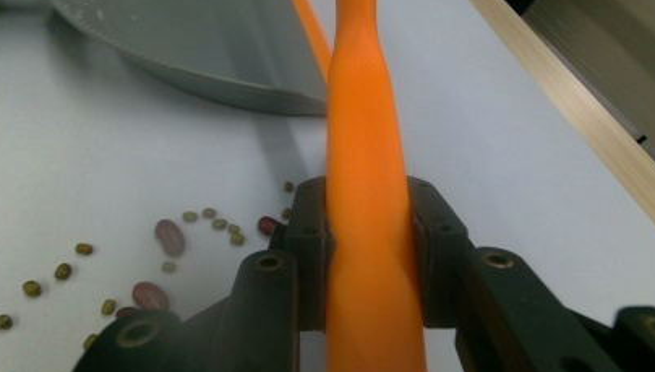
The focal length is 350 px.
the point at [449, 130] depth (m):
0.219
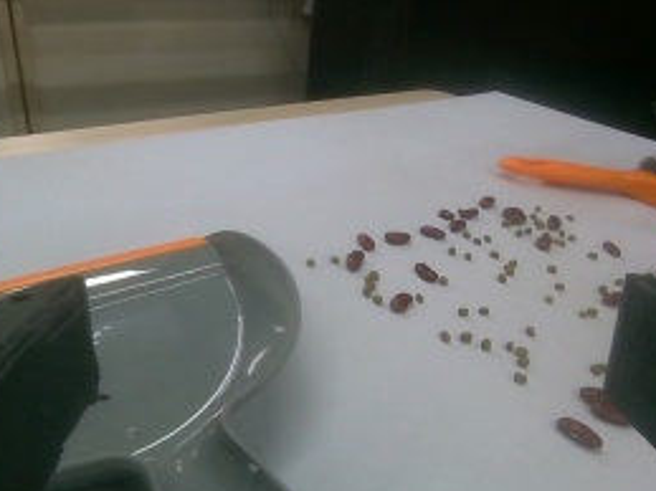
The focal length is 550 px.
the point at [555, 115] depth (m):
0.662
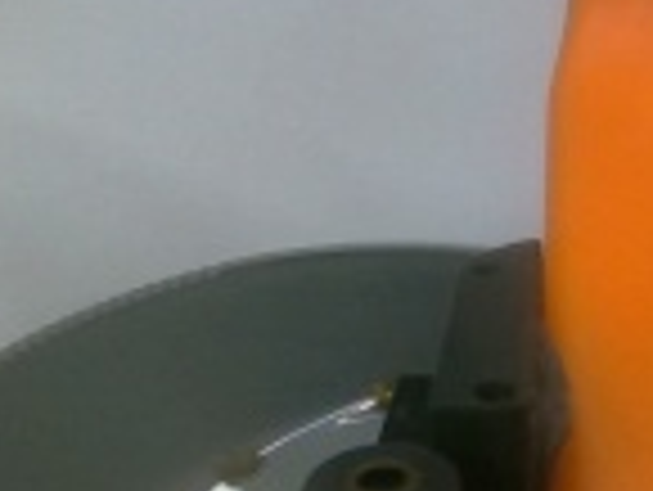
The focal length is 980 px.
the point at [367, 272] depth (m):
0.195
